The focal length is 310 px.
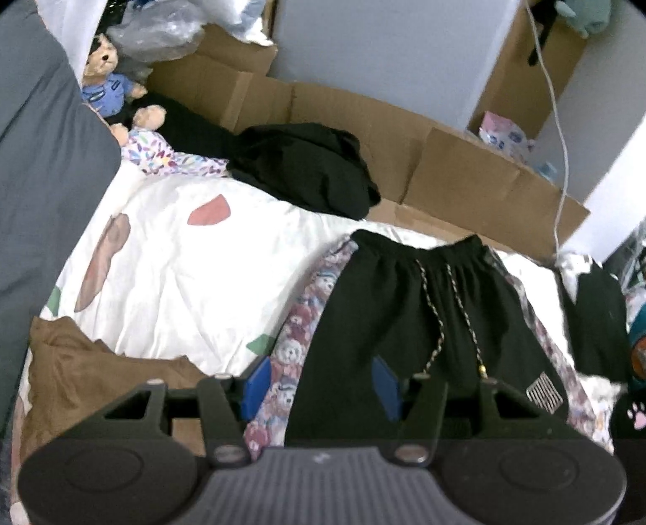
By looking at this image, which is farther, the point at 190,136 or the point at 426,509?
the point at 190,136

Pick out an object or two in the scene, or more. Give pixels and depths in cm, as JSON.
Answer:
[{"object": "white bedsheet", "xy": [190, 282], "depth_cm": 43.1}, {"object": "cardboard", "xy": [470, 178], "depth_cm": 59.5}, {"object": "teddy bear", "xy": [108, 77], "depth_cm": 41.9}, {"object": "black shorts", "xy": [412, 328], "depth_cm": 46.1}, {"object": "crumpled black garment", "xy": [307, 169], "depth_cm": 56.1}, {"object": "brown cloth", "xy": [85, 379], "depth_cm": 30.4}]

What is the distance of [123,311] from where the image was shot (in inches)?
15.34

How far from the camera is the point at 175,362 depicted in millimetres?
359

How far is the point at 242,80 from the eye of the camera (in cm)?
53.8

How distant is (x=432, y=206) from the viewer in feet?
2.234

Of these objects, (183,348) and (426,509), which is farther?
(183,348)

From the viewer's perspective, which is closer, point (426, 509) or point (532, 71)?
point (426, 509)

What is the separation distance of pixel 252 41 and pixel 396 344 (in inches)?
23.46

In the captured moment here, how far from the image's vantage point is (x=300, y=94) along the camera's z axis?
574 millimetres

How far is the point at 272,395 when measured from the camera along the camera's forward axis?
0.346 m

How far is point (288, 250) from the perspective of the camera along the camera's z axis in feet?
1.716

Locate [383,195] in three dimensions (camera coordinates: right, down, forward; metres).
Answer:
(0.141, -0.157, 0.707)

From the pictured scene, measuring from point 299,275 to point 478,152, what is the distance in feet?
1.414

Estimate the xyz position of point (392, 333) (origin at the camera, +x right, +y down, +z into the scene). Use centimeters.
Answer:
(10.5, 10.5, 45.0)

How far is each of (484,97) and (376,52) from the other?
0.409m

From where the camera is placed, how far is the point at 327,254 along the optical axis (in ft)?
1.620

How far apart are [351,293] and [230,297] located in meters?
0.183
